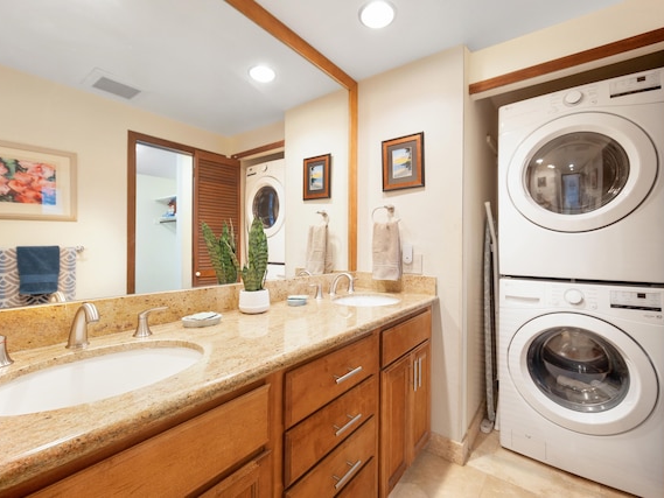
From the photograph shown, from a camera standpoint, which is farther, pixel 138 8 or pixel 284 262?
pixel 284 262

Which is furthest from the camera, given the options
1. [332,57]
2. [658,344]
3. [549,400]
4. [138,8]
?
[332,57]

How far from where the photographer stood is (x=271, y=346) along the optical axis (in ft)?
2.68

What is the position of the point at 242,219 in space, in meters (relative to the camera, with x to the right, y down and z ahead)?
(-0.41, -0.13, 1.35)

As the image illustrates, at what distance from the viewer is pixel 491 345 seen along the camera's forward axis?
192 centimetres

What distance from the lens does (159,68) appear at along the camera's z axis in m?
1.08

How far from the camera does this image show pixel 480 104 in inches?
75.1

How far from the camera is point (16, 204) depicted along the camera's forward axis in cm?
79

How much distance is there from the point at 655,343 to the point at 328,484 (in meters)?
1.50

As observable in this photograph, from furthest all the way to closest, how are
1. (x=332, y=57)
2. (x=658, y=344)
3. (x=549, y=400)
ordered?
(x=332, y=57) > (x=549, y=400) > (x=658, y=344)

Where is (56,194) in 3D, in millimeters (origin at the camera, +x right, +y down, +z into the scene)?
(-777, -155, 850)

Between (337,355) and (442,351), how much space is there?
995mm

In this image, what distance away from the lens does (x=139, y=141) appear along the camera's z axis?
1023 mm

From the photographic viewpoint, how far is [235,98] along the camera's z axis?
4.43 ft

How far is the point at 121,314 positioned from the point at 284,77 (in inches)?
54.5

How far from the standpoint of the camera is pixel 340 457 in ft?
3.15

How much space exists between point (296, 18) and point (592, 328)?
2.10 metres

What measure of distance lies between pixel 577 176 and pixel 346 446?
1.68 metres

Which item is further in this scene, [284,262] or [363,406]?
[284,262]

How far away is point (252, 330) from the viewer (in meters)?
0.99

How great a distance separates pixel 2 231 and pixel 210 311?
625mm

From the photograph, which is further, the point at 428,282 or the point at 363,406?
the point at 428,282

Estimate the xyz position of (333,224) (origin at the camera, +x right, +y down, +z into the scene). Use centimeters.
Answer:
(1, -16, 192)
